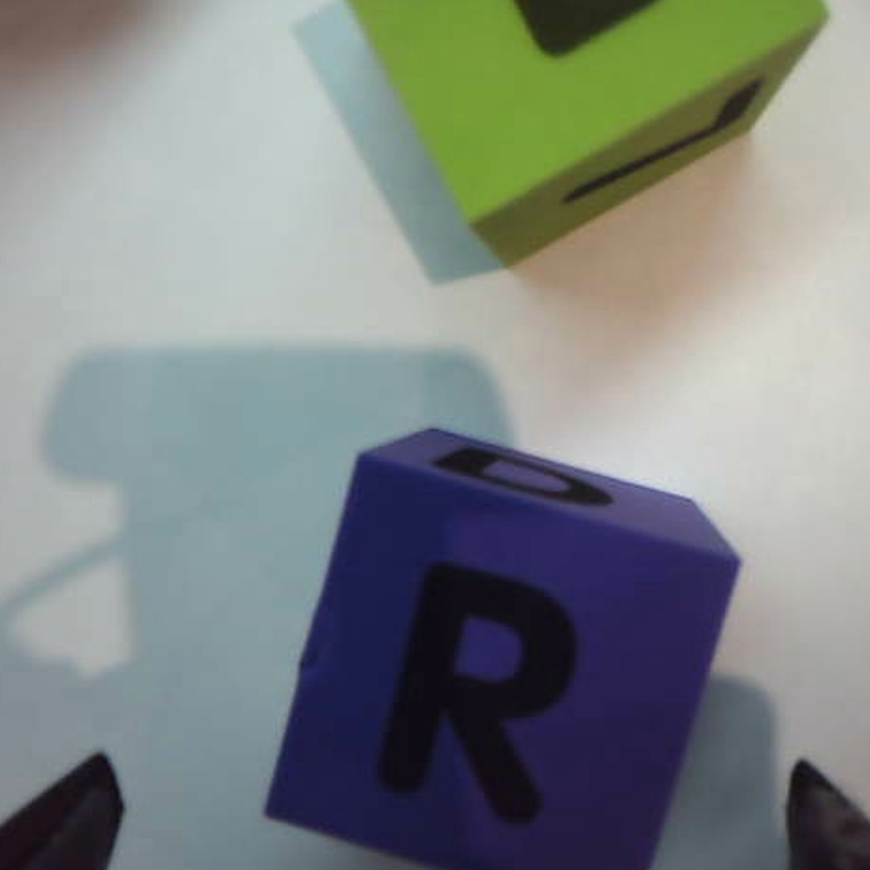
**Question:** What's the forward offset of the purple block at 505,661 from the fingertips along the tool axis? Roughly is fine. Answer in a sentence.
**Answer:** Along the tool axis, the purple block at 505,661 sits beyond the tool tip by 2 centimetres.

